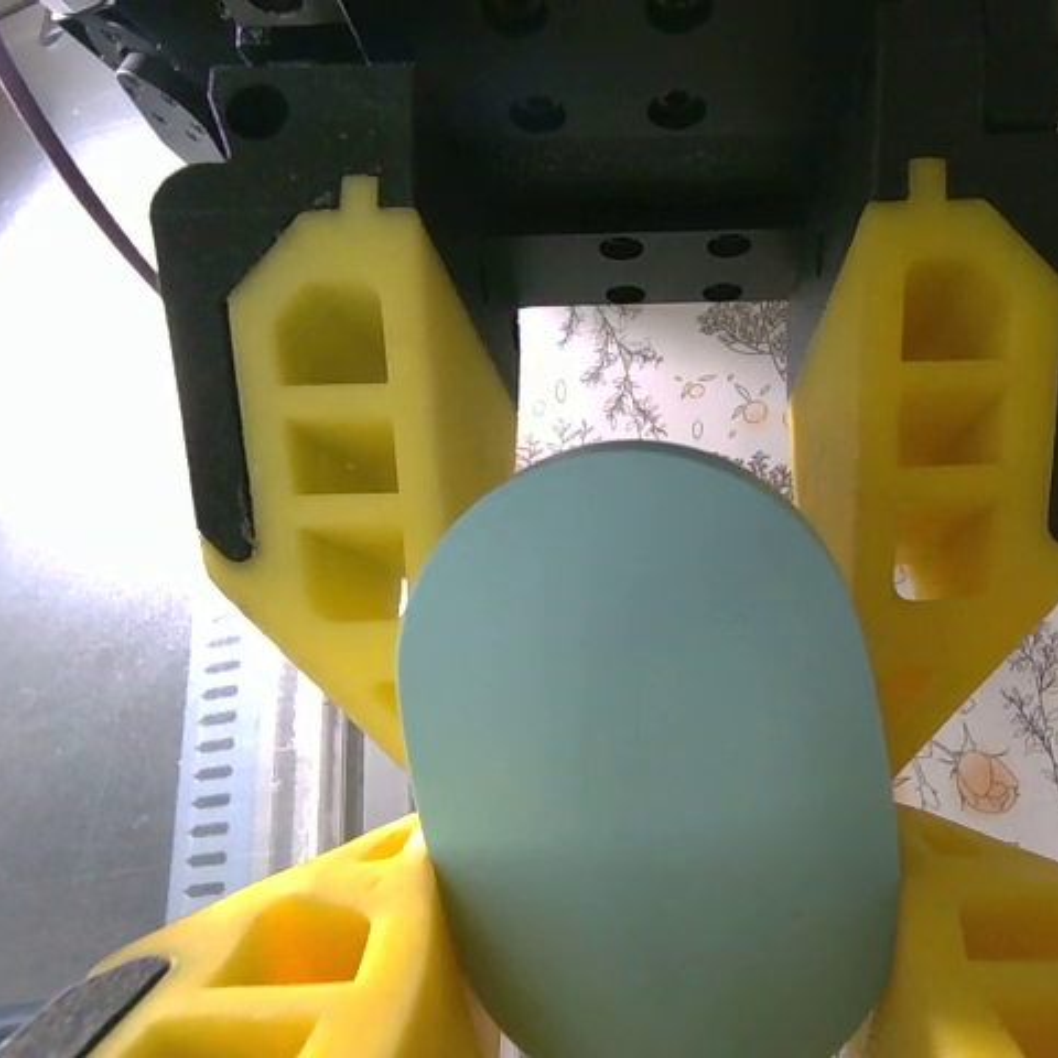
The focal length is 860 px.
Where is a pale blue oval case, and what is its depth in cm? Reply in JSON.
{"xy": [642, 717], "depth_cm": 6.8}
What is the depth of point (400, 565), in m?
0.095
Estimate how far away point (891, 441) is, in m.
0.084
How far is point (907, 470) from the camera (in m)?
0.084
